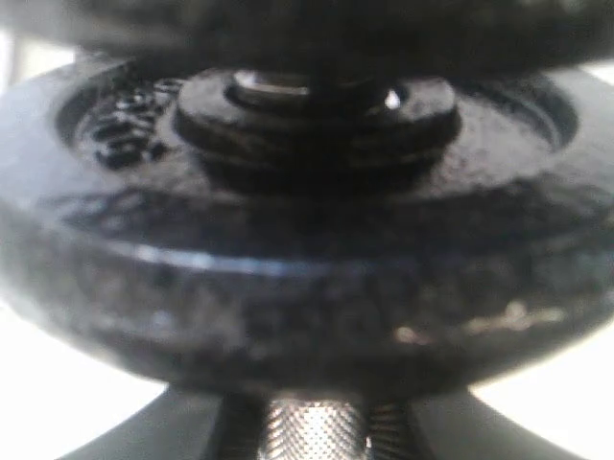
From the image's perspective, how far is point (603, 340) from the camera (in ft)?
0.65

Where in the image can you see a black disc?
(307, 240)

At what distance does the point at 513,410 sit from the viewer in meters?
0.20

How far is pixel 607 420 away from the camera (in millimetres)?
203

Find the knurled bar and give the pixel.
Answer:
[307,431]
